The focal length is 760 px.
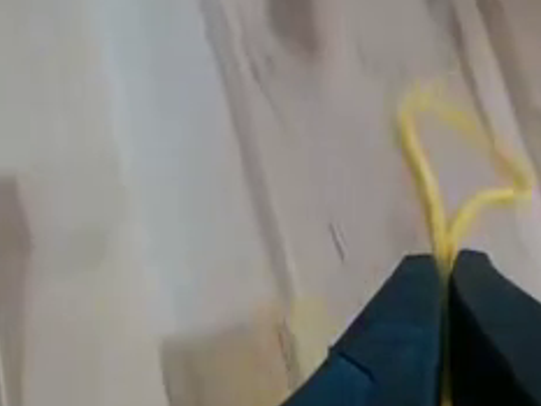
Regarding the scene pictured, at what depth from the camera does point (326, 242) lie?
244 millimetres

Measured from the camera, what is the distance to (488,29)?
10.25 inches

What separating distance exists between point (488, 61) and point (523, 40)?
0.053 ft

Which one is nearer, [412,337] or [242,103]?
[412,337]

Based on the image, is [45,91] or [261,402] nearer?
[261,402]

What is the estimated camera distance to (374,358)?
0.071m

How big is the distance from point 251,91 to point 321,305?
0.075 metres

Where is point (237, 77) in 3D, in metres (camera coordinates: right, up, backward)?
(-0.010, 0.043, -0.257)

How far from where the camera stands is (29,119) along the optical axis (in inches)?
9.99

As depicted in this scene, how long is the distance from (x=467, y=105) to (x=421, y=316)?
0.613 ft

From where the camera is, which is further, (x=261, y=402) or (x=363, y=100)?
(x=363, y=100)

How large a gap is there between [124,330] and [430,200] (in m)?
0.104

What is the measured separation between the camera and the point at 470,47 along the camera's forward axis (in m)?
0.259

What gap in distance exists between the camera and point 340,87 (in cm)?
25.6

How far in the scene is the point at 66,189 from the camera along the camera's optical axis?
248 millimetres

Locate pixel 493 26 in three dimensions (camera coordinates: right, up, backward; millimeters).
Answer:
(80, 64, -261)

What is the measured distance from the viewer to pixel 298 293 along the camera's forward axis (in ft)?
0.789

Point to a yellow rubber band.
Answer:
(463, 177)
